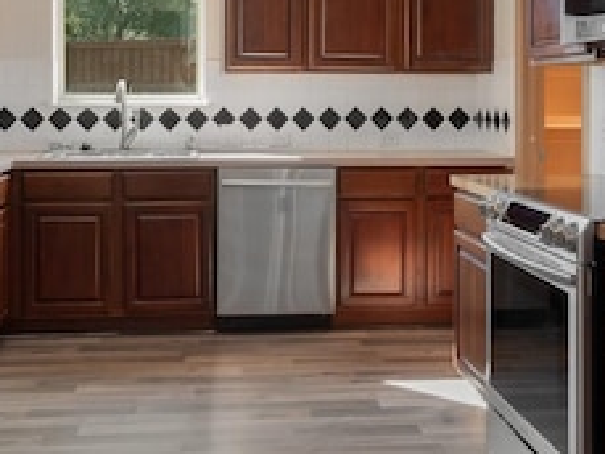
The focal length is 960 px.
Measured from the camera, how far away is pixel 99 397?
12.8 feet

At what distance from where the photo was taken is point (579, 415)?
2476 mm

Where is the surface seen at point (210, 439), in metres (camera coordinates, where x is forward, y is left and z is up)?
(3.42, 0.33, -0.73)

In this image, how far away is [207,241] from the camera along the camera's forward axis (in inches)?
191

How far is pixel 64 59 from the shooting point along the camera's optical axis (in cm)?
541

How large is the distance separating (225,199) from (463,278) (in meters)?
1.56

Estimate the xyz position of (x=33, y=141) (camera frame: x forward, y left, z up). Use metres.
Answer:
(5.36, 1.52, 0.49)

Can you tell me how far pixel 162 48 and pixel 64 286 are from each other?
60.9 inches

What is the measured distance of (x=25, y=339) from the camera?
4.77 meters

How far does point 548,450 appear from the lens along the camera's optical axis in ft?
8.74

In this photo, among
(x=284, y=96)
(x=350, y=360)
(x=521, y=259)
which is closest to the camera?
(x=521, y=259)

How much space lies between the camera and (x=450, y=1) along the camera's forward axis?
519 centimetres

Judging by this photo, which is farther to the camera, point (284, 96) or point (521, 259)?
point (284, 96)

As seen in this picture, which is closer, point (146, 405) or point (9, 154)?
point (146, 405)

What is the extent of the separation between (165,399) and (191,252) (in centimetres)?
112

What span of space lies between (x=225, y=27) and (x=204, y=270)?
134 cm

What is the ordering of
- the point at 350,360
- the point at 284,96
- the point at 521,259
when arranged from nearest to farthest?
the point at 521,259 < the point at 350,360 < the point at 284,96

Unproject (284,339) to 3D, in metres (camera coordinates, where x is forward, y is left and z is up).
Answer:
(4.85, 0.10, -0.55)

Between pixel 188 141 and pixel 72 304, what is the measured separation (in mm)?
1217

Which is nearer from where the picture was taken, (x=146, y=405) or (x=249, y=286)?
(x=146, y=405)

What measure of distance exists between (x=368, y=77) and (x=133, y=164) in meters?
1.56

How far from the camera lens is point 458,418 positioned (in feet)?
12.0

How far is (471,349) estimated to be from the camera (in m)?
3.54
